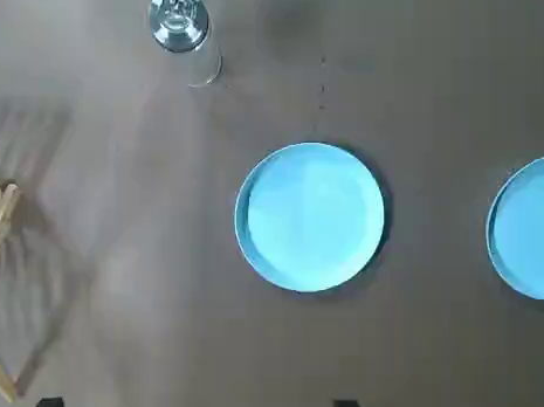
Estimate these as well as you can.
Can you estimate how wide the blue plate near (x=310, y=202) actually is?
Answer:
It measures about 18.5 centimeters.
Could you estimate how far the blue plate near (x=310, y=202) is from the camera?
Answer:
The depth is 57.5 centimeters.
